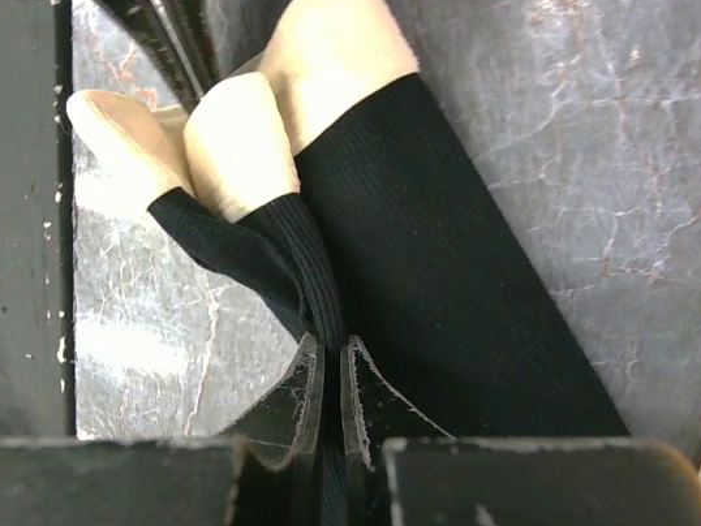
i need the depth for the point at (x=370, y=418)
[A] 130mm
[B] 90mm
[B] 90mm
What's the front-to-back distance from the point at (x=555, y=259) to the point at (x=209, y=405), relative to the camera?
[A] 27mm
[B] 56mm
[B] 56mm
Which has the larger distance to the camera, the point at (x=153, y=186) or the point at (x=119, y=314)?
[A] the point at (x=119, y=314)
[B] the point at (x=153, y=186)
[A] the point at (x=119, y=314)
At what distance from the camera does the point at (x=91, y=81) appear?
[A] 199mm
[B] 114mm
[A] 199mm
What depth does the camera see the point at (x=686, y=149) at?
[A] 1389mm
[B] 642mm
[C] 137mm
[D] 297mm
[C] 137mm
distance from the point at (x=209, y=405) to the point at (x=370, y=418)?
[A] 259mm
[B] 138mm
[B] 138mm
